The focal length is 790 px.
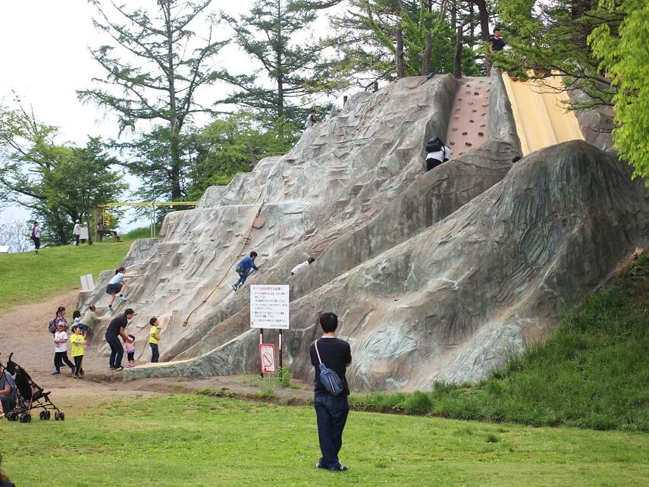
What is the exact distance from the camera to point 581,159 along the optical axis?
1930 cm

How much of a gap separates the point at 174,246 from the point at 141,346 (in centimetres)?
714

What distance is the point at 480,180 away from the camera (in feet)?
75.3

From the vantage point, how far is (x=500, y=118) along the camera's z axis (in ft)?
91.2

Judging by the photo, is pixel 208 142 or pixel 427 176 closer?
pixel 427 176

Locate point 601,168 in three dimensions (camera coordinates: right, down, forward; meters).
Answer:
(6.82, -1.86, 19.46)

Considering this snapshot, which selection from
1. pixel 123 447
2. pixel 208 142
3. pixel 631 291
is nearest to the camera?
pixel 123 447

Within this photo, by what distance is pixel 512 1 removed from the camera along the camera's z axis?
66.4 feet

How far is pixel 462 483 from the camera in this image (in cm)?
933

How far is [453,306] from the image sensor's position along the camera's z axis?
60.2 ft

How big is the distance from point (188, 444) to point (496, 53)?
13.5 m

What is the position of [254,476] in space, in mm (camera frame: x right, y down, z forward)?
(-864, 2861, 9668)

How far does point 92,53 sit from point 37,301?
75.4ft

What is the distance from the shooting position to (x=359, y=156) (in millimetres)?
32055

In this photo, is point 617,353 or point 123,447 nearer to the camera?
point 123,447

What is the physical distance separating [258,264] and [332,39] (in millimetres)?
25660

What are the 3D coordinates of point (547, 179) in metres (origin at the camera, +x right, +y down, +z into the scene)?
(5.46, -1.57, 19.38)

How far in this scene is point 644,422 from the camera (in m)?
13.1

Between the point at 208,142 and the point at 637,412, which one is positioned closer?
the point at 637,412

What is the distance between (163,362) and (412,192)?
29.5 feet

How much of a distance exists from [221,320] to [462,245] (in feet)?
30.8

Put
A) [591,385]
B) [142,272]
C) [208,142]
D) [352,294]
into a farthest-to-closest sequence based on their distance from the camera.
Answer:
[208,142]
[142,272]
[352,294]
[591,385]

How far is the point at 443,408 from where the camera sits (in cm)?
1510
